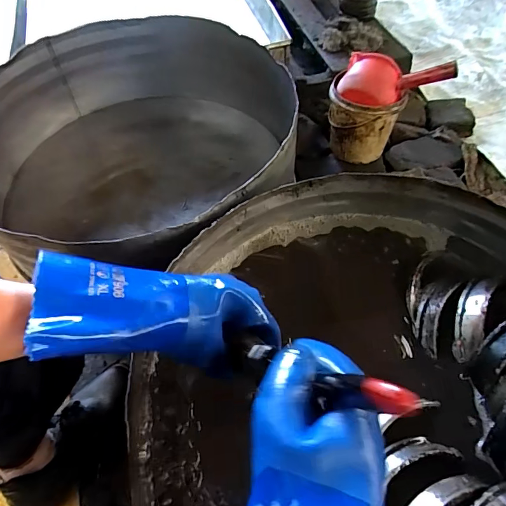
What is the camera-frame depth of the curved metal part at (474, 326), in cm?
51.6
